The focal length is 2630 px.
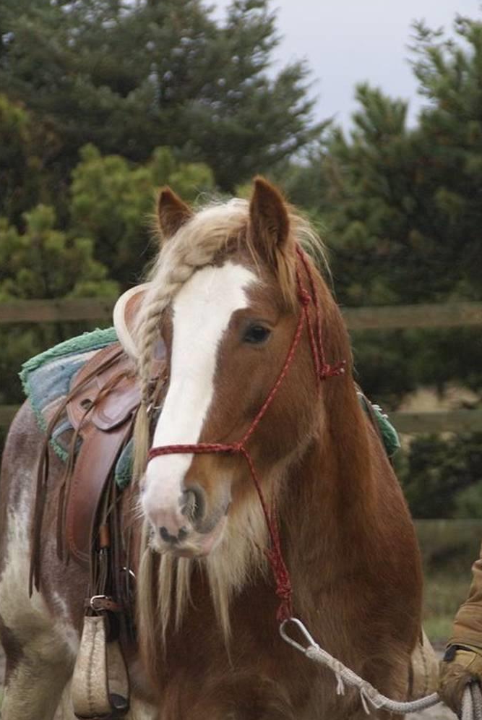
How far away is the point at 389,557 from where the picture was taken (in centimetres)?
633

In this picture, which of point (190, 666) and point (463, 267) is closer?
point (190, 666)

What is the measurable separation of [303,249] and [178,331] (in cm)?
86

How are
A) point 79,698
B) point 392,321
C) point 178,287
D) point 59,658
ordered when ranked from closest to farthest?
1. point 178,287
2. point 79,698
3. point 59,658
4. point 392,321

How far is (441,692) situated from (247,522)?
0.56 metres

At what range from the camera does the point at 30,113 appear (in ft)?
61.7

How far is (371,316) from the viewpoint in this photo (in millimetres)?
13542

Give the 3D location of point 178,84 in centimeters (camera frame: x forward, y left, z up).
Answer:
(1946, 46, 204)

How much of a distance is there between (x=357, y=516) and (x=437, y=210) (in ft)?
30.0

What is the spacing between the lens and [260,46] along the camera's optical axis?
19660mm

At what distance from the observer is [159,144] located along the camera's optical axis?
757 inches

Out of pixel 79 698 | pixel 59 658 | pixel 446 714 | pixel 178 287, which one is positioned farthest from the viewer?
pixel 446 714

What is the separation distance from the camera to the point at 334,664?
19.3 ft

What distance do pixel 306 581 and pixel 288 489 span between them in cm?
26

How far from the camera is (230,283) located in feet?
18.5

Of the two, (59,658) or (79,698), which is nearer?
(79,698)

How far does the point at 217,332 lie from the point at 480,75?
9570 millimetres

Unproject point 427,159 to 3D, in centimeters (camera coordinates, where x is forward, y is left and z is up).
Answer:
(1517, -108, 116)

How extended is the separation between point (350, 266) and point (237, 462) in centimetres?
1013

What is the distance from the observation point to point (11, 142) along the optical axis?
57.0ft

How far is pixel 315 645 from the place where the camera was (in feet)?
19.4

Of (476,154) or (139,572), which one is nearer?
(139,572)

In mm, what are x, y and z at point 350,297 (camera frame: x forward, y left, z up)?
(15703, -653, 374)
